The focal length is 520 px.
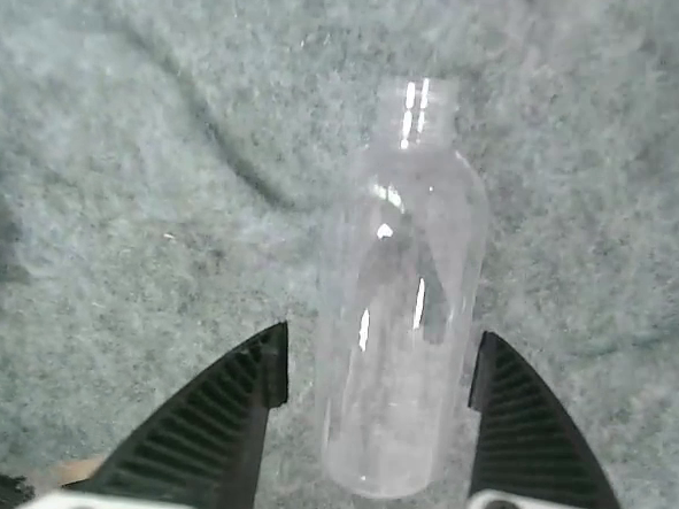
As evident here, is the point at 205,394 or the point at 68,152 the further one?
the point at 68,152

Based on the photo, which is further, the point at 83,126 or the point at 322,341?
the point at 322,341

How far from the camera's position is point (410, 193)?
15.6cm

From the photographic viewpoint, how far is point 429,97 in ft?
0.482

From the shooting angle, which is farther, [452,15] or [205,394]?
[452,15]

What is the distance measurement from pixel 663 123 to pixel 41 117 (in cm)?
18.3

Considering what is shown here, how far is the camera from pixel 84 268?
0.171m

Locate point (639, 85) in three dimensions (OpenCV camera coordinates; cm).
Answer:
(8.7, -4.9, 15.0)

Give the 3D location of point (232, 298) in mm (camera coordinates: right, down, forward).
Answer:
(-36, 15, 176)

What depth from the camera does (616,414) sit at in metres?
0.190

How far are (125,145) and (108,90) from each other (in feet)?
0.051

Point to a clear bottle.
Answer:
[395,330]

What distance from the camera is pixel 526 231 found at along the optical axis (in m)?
0.164

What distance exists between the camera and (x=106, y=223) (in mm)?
164

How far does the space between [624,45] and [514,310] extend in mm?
86

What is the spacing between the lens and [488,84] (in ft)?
0.491

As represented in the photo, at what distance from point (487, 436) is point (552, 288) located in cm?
9.1

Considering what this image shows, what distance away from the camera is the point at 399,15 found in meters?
0.142
